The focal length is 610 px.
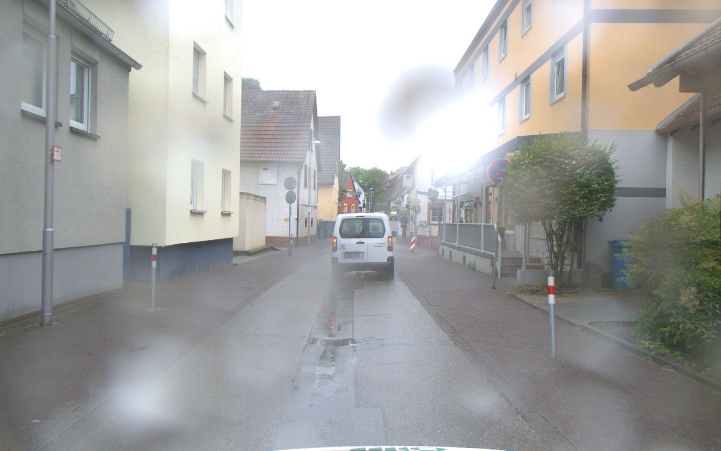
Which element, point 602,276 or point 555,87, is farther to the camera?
point 555,87

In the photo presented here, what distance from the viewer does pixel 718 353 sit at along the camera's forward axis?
6.37 meters

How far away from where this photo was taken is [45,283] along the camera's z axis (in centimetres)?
817

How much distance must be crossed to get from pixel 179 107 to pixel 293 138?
981 inches

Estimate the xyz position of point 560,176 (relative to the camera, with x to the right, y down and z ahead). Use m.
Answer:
(3.92, -0.88, 12.25)

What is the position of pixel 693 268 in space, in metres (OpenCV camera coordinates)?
(3.44, 0.47, 6.38)

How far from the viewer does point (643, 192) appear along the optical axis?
45.9 feet

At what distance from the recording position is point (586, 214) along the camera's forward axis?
1233cm

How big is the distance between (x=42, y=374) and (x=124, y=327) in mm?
3736

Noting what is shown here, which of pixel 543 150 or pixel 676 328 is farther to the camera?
pixel 543 150

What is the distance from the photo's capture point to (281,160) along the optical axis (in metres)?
37.6

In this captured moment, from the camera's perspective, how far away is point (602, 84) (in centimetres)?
1405

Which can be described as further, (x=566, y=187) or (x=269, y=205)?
(x=269, y=205)

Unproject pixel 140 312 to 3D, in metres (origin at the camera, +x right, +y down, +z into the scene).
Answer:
(-3.61, 1.38, 9.68)

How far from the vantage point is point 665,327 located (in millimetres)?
6786

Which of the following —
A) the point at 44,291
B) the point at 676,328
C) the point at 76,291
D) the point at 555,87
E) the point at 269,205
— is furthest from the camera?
the point at 269,205

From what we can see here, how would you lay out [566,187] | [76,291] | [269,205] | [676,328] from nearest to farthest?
[676,328], [76,291], [566,187], [269,205]

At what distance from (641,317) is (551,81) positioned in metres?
11.2

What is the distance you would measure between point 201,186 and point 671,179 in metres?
11.7

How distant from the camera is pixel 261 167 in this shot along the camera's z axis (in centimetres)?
3815

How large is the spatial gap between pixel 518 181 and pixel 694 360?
7180mm

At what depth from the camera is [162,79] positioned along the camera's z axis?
13329 mm

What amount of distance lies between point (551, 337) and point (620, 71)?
8.27m
